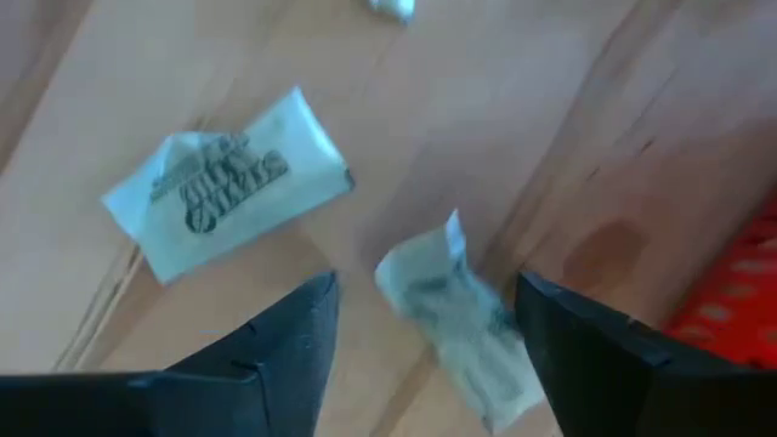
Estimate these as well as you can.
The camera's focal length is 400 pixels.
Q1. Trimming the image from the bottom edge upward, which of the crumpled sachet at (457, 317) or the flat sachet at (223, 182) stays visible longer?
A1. the flat sachet

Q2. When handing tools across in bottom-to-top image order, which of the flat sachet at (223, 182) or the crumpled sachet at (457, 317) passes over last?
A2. the flat sachet

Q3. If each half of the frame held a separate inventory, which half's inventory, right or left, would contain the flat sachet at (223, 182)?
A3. left

